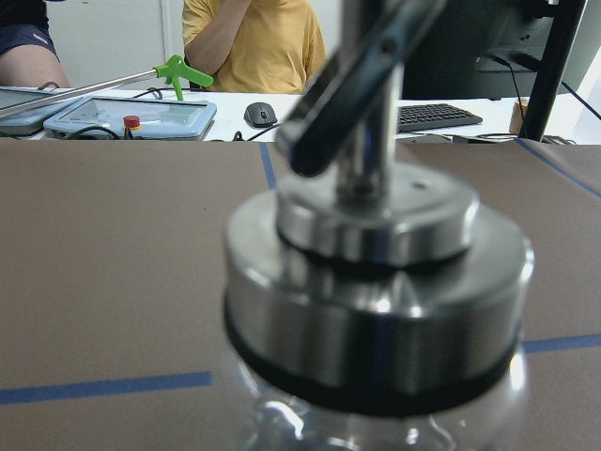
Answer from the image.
what depth is point [36, 237] at
Answer in centimeters. Reply in plain English. About 36.5 cm.
Camera-to-point [115, 413] range? Answer in centimeters. Reply in plain English. About 23.0 cm.
Which of the two, point [425, 21] or point [269, 368], is further from the camera? Reply in plain English. I think point [269, 368].
If you measured straight from point [269, 368] to point [553, 363] with a ruler, what would you get? Answer in centimeters. Reply in plain English. Looks like 21.0 cm.
How far is point [115, 413] to point [425, 21]? Answer in centimeters. Reply in plain English. Looks like 23.5 cm.
Is point [448, 231] nearer the camera than point [553, 363] is? yes
Distance of point [36, 237] relative to point [448, 231]? Answer in centimeters. Reply in plain English. I'd say 33.9 cm.
So how far away from us is point [431, 303] in this picture? Answer in centimeters. Reply in plain English. 16.6 cm or so.
